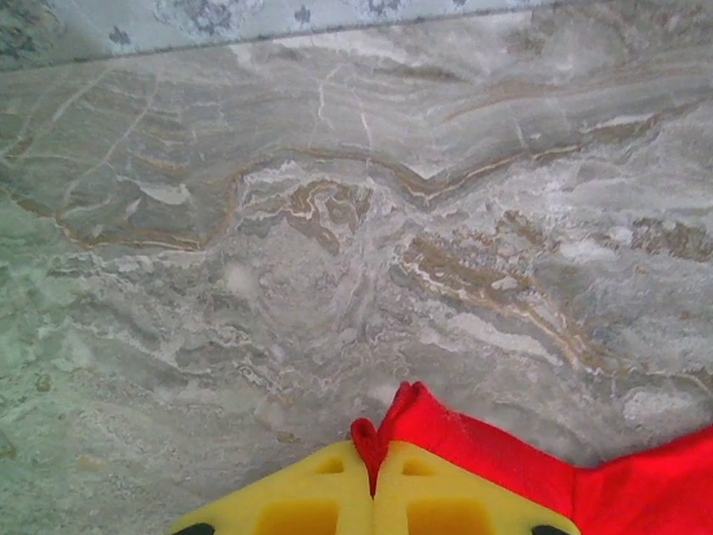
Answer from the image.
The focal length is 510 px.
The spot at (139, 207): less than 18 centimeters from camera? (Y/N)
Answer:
N
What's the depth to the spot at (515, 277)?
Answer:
Looks like 31.2 centimeters.
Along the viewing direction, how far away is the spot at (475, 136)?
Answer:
34.4 centimeters from the camera.
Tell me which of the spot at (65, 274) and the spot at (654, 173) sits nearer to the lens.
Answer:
That would be the spot at (65, 274).
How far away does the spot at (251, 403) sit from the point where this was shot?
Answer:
26.6 centimeters from the camera.
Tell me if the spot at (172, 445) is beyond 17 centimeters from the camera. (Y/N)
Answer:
Y
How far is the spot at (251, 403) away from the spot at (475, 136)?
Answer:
Approximately 22.4 centimeters.
